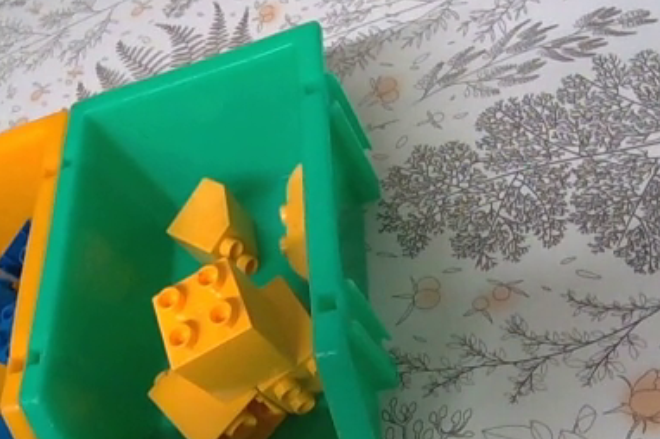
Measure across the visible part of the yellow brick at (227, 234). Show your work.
Real size ≈ 3.9 cm
Edge pixels: (186, 205), (256, 254)
Size in pixels = √((256 − 186)² + (254 − 205)²) = 85 px
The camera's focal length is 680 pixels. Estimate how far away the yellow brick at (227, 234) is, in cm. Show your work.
Distance = focal length × real size ÷ size in pixels = 680 × 3.9 ÷ 85 = 31.2 cm
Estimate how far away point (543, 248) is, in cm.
27.1
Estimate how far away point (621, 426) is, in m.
0.233
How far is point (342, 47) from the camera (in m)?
0.364
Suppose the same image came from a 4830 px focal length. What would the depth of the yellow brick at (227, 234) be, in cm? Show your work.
Distance = focal length × real size ÷ size in pixels = 4830 × 3.9 ÷ 85 = 221.6 cm
